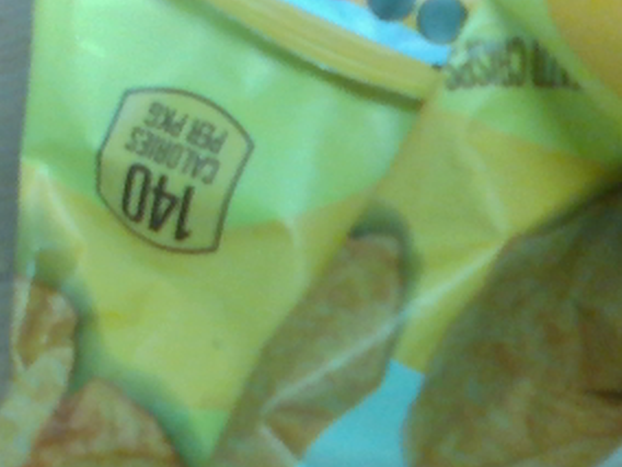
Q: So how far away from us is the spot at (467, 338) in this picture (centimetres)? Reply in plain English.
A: 12.8 centimeters or so.
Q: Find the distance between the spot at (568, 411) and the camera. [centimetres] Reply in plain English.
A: 13.7 centimeters.
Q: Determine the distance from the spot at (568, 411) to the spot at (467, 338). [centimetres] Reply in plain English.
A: 1.7 centimeters or so.
